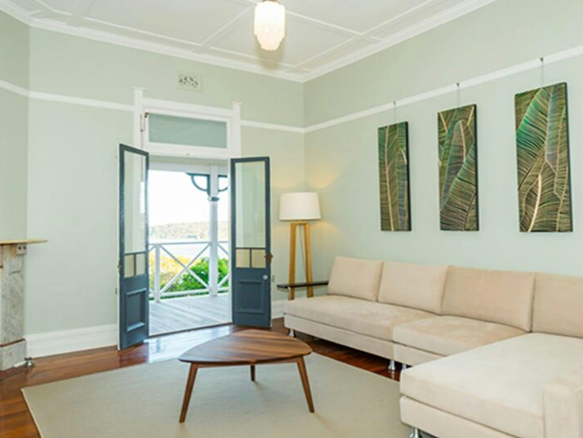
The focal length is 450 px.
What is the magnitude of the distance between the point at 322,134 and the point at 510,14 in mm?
2752

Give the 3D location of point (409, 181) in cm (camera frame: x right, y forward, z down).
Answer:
(128, 490, -41)

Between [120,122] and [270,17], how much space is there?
2.91 metres

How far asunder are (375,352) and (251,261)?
7.53ft

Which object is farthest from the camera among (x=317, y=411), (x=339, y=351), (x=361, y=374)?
(x=339, y=351)

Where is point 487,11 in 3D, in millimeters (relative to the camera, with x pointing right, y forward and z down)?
(1801, 4175, -1911)

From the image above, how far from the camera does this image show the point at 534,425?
6.70 feet

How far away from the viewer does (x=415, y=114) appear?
4.86 metres

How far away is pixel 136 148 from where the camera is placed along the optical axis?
5148 millimetres

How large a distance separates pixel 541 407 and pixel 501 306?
1.67 metres

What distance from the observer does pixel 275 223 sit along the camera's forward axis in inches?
245

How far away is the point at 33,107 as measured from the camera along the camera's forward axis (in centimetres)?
458

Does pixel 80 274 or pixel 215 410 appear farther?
pixel 80 274

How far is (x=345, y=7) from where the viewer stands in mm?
4370

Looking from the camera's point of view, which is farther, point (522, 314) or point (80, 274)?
point (80, 274)

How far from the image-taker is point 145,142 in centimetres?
527

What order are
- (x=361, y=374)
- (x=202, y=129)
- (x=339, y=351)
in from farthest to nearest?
1. (x=202, y=129)
2. (x=339, y=351)
3. (x=361, y=374)

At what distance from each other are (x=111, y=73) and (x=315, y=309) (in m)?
3.41

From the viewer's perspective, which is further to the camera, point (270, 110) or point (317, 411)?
point (270, 110)

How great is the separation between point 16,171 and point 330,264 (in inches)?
147

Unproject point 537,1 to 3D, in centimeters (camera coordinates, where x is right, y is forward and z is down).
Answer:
(206, 380, -182)

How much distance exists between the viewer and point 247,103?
239 inches

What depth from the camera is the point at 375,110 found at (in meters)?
5.35
